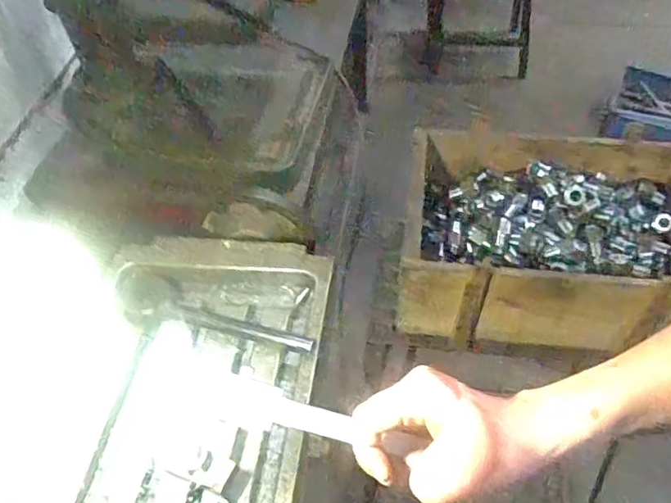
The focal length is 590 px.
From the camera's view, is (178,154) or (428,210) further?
(178,154)

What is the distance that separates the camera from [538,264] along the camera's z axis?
70.5cm

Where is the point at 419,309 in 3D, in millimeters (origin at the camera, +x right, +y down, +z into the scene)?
(98, 68, 693)

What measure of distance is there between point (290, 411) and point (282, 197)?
743 mm

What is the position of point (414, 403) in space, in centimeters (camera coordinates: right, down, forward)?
(4.6, 8.9, 34.6)

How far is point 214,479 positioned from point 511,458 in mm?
232

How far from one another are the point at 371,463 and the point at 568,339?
43.6 cm

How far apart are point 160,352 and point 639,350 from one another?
16.55 inches

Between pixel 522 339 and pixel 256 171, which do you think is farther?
pixel 256 171

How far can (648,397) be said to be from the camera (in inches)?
13.85

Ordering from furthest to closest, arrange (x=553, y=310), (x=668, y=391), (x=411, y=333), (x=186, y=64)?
(x=186, y=64), (x=411, y=333), (x=553, y=310), (x=668, y=391)

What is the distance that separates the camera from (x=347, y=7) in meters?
1.189

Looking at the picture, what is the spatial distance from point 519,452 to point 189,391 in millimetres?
327

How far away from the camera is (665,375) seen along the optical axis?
13.94 inches

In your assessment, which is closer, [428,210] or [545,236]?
[545,236]

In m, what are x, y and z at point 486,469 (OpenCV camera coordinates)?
(0.082, 0.118, 0.319)

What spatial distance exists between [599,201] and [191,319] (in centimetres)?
49.8

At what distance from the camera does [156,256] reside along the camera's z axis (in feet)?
2.142

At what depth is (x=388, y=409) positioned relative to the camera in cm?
35.3

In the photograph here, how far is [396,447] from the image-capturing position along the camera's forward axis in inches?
14.91

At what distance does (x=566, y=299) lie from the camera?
2.108 ft

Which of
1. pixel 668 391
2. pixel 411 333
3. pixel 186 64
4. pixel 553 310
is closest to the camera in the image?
pixel 668 391

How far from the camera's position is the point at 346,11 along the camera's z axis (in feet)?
3.935
